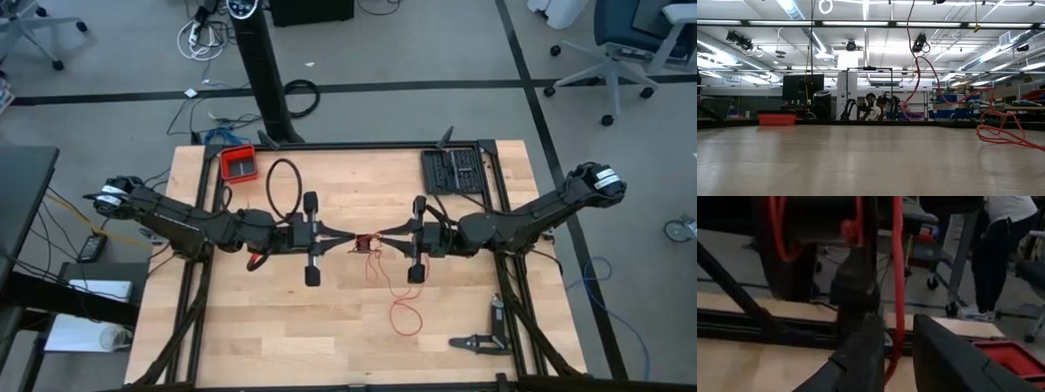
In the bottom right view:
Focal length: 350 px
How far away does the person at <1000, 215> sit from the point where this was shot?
roughly 2.6 m

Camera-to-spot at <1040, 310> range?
roughly 3.1 m

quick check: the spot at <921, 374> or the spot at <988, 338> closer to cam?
the spot at <921, 374>

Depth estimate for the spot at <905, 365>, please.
roughly 0.6 m

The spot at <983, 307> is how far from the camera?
roughly 3.0 m

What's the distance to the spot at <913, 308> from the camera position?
roughly 2.9 m

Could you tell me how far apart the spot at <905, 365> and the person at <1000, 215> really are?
roughly 2.3 m

